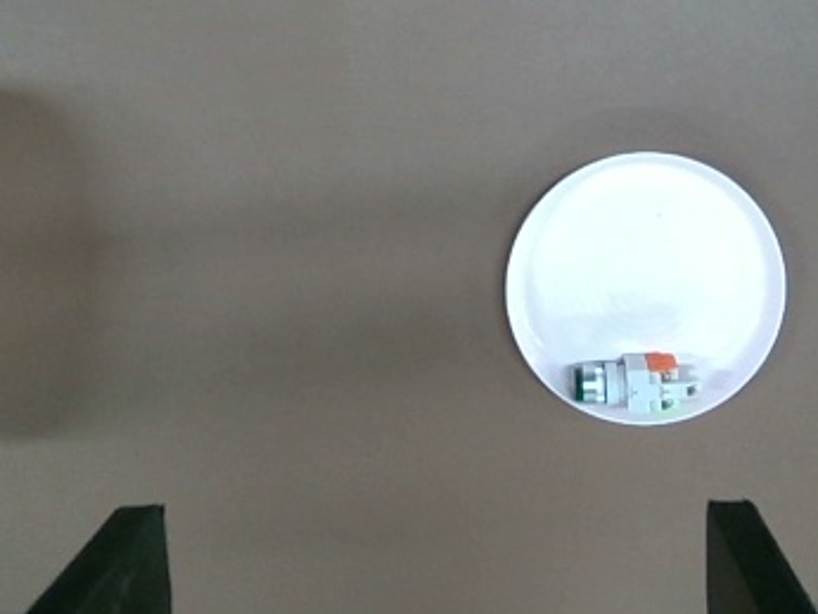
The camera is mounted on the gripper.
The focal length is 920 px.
distance camera the plate
Answer:
62.3 centimetres
Quick check: the plate wider than 8 centimetres?
Answer:
yep
